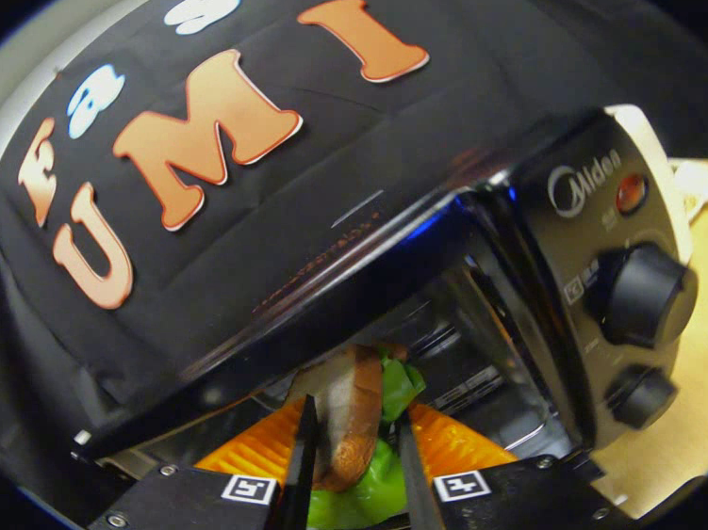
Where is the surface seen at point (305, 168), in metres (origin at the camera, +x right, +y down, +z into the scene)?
(-0.081, -0.188, 0.498)

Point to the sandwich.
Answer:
(348,421)

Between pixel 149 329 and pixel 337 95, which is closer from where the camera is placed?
pixel 337 95

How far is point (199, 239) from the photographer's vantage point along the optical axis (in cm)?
52.8

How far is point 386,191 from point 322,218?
0.121m

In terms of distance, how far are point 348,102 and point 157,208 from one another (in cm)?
42.5

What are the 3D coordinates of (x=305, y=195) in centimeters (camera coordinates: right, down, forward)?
(-8.2, -13.7, 51.0)

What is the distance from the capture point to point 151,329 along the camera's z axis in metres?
0.578

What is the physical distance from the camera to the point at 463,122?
47.7 cm

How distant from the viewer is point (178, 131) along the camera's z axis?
472mm

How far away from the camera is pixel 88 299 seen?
558 mm

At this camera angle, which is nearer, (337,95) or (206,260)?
(337,95)

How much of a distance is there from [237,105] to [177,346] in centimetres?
58.7

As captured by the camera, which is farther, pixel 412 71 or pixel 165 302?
pixel 165 302

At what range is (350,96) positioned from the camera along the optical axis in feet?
1.528

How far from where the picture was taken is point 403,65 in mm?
448

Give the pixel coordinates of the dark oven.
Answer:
(585, 280)

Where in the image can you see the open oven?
(492, 337)

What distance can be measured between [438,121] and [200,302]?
0.597 metres

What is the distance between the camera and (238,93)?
458mm
